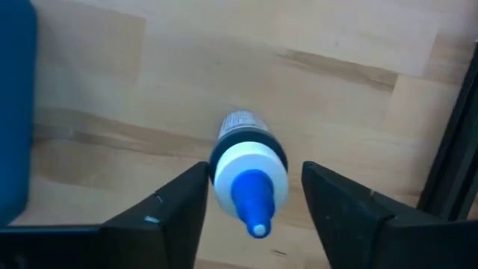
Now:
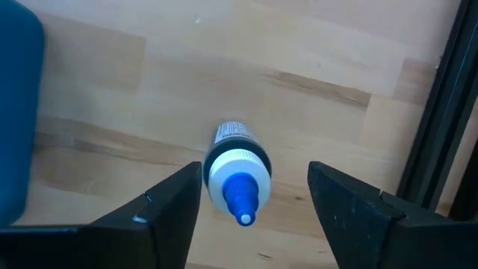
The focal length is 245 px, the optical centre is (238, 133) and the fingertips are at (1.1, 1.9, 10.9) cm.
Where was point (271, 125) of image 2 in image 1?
[285, 111]
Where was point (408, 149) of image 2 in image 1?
[439, 135]
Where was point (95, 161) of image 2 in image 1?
[97, 153]
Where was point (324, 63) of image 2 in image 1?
[344, 40]
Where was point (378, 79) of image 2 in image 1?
[406, 57]
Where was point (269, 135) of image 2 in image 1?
[282, 123]
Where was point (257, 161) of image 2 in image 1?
[270, 154]
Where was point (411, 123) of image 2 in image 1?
[444, 106]
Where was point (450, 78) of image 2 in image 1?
out of view
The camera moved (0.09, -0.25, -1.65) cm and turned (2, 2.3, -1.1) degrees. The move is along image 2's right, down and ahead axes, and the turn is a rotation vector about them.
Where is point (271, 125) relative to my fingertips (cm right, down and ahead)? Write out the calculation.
In image 1: (285, 111)
Lens distortion: small
Corrected for the turn = (285, 111) rotated by (-2, -2.3, 1.1) degrees = (275, 121)
Shift in x = 275 - 271 = 4 px, too small to triangulate
Depth by eye ≈ 19.7 cm
Right of the camera = (x - centre x) * depth / focal length = (271 - 238) * 19.7 / 245 = 2.7 cm
Down from the camera = (y - centre y) * depth / focal length = (125 - 133) * 19.7 / 245 = -0.6 cm
From the fingertips = (right, down, depth) - fingertips = (2.7, -0.6, 19.7) - (1.1, 1.9, 10.9) = (1.6, -2.5, 8.8) cm
Between the fingers? no
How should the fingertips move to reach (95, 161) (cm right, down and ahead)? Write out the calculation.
In image 1: (97, 153)
Lens distortion: small
Corrected for the turn = (97, 153) rotated by (-2, -2.3, 1.1) degrees = (83, 159)
Shift in x = 83 - 95 = -12 px
Pixels from centre = 83 - 238 = -155 px
Depth = (focal length * move right - pixels from centre * move ahead) / shift = (245 * 0.09 - (-155) * (-1.65)) / (-12) = (22.05 - 255.75) / (-12) = -233.7 / (-12) = 19.5 cm
Right of the camera = (x - centre x) * depth / focal length = (95 - 238) * 19.5 / 245 = -11.4 cm
Down from the camera = (y - centre y) * depth / focal length = (161 - 133) * 19.5 / 245 = 2.2 cm
From the fingertips = (right, down, depth) - fingertips = (-11.4, 2.2, 19.5) - (1.1, 1.9, 10.9) = (-12.5, 0.3, 8.6) cm
Between the fingers? no
